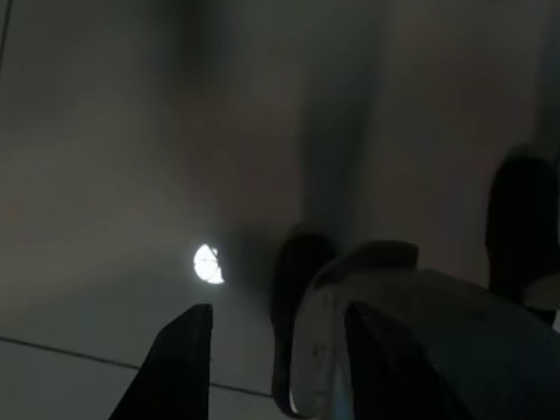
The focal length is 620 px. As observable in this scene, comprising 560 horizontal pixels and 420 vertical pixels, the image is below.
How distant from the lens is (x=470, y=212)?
2.070 feet

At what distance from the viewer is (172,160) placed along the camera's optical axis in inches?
23.27

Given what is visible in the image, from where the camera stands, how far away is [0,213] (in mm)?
580

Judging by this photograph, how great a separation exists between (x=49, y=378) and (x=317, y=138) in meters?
0.360

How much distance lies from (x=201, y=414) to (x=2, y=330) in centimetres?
58.1

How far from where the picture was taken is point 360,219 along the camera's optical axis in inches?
24.27

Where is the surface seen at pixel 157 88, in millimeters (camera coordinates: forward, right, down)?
(584, -115, -113)

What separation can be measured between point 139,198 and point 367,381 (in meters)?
0.519

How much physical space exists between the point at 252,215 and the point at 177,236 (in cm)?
7.6

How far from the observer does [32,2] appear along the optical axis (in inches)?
22.27

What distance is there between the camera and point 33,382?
0.597 m

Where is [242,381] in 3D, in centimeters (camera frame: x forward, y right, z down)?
(61.4, -3.8, 17.5)

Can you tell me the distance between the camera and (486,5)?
61.7 centimetres

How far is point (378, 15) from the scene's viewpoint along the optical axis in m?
0.603

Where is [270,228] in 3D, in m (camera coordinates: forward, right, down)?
(0.606, -0.009, 0.019)

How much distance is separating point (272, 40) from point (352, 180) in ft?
0.501

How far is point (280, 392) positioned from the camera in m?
0.619

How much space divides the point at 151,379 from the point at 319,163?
53.5 centimetres
